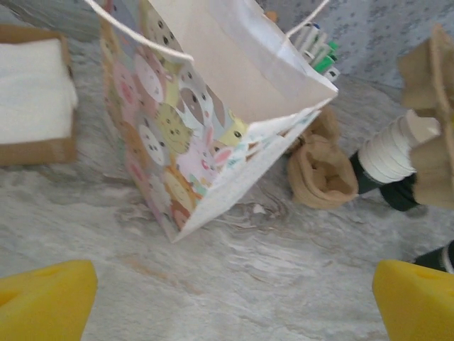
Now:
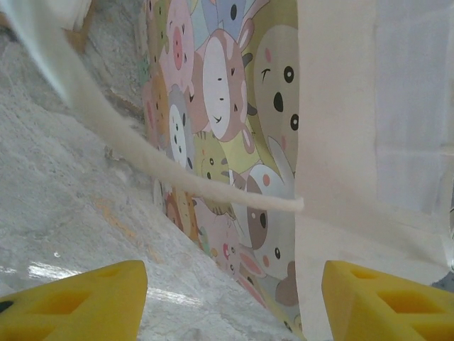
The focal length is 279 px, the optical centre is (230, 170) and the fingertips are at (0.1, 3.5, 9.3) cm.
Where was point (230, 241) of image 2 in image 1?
[201, 150]
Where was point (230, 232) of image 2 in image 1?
[197, 145]
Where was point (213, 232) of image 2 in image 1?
[195, 165]
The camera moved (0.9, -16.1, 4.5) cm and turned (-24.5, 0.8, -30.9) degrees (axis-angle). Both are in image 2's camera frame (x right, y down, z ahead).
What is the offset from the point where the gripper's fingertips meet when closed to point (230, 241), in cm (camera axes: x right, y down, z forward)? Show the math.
Match in image 1: (201, 150)
Lens distortion: small
Without the rotation = (201, 150) rotated by (24.5, -0.8, 30.9) degrees = (244, 8)
Shift in y = 8 - 241 = -233 px
Pixels from centre = 8 - 170 = -162 px
Depth = (focal length * move down - pixels from centre * move ahead) / shift = (279 * (-16.1) - (-162) * 4.5) / (-233) = (-4491.9 - (-729)) / (-233) = -3762.9 / (-233) = 16.1 cm
Right of the camera = (x - centre x) * depth / focal length = (230 - 230) * 16.1 / 279 = 0.0 cm
Down from the camera = (y - centre y) * depth / focal length = (241 - 170) * 16.1 / 279 = 4.1 cm
From the fingertips = (right, down, depth) - fingertips = (0.0, 4.1, 16.1) - (0.1, 3.5, 9.3) = (-0.1, 0.6, 6.8) cm
Between the fingers? no
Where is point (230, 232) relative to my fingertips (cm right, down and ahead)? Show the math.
Match in image 1: (197, 145)
Lens distortion: small
Without the rotation = (197, 145) rotated by (24.5, -0.8, 30.9) degrees = (243, 0)
Shift in y = 0 - 232 = -232 px
Pixels from centre = 0 - 170 = -170 px
Depth = (focal length * move down - pixels from centre * move ahead) / shift = (279 * (-16.1) - (-170) * 4.5) / (-232) = (-4491.9 - (-765)) / (-232) = -3726.9 / (-232) = 16.1 cm
Right of the camera = (x - centre x) * depth / focal length = (230 - 230) * 16.1 / 279 = 0.0 cm
Down from the camera = (y - centre y) * depth / focal length = (232 - 170) * 16.1 / 279 = 3.6 cm
From the fingertips = (right, down, depth) - fingertips = (0.0, 3.6, 16.1) - (0.1, 3.5, 9.3) = (-0.1, 0.1, 6.8) cm
Between the fingers? no
